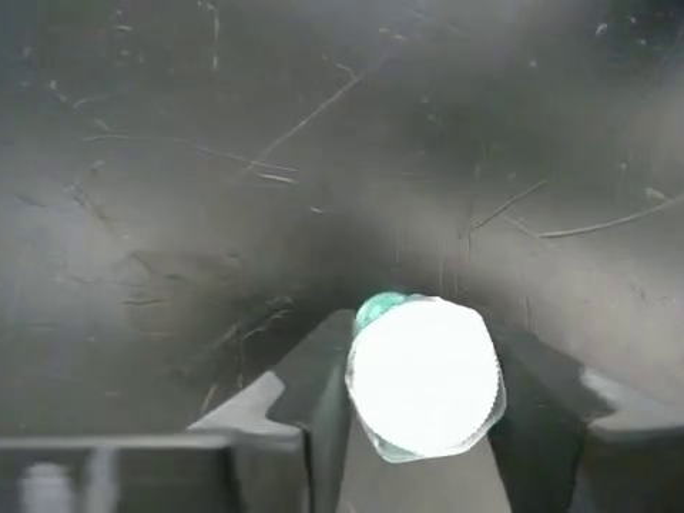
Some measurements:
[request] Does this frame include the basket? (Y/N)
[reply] N
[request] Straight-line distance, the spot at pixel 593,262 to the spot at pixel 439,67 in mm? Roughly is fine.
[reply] 79
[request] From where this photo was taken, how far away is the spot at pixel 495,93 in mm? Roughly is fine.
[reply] 143
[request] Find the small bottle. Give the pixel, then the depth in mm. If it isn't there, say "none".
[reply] 422,374, 77 mm
